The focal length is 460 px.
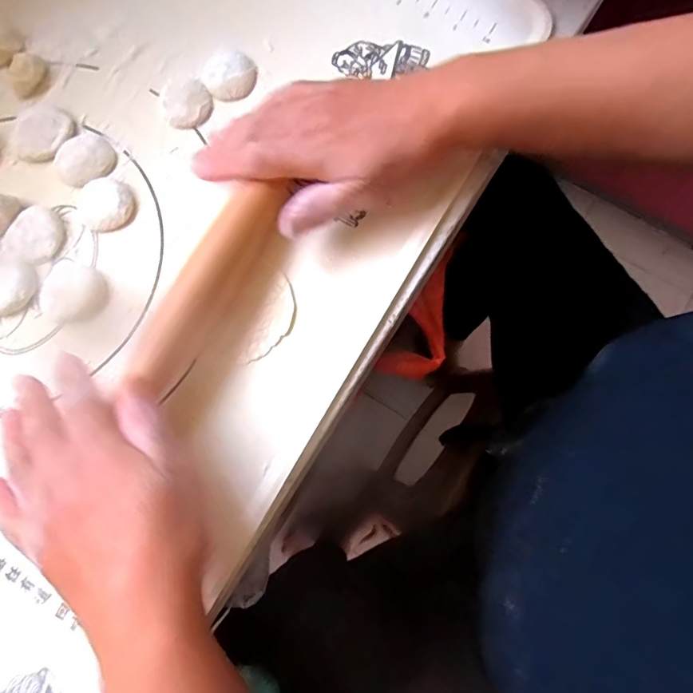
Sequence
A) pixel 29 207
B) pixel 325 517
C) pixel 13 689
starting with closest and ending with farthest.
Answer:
pixel 13 689 < pixel 29 207 < pixel 325 517

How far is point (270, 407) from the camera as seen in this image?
288 millimetres

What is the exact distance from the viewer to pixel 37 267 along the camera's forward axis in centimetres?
31.0

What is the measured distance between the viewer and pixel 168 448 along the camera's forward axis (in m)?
0.230

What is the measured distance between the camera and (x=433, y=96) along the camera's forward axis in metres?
0.258

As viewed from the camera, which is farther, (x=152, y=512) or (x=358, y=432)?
(x=358, y=432)

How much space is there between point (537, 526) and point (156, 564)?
19.6 centimetres

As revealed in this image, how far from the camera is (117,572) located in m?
0.197

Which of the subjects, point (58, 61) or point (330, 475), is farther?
point (330, 475)

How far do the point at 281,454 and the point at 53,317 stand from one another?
0.565ft

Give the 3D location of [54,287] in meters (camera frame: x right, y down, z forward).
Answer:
(-0.193, -0.039, 0.307)

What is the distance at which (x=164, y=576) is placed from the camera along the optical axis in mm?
197

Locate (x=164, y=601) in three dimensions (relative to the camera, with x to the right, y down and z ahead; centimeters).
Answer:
(-7.6, 10.6, 19.3)

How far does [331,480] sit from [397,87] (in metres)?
0.934

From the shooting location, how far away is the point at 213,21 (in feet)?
1.144

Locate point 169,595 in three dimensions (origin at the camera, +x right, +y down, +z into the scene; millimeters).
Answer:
(-74, 105, 194)

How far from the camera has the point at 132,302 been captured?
0.300 meters

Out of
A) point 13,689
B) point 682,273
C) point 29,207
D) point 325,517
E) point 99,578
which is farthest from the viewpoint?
point 682,273

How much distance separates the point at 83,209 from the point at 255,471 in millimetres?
213

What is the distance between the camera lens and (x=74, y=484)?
22.0 cm

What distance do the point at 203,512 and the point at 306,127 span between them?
22.0 cm

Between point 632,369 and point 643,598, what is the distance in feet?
0.387
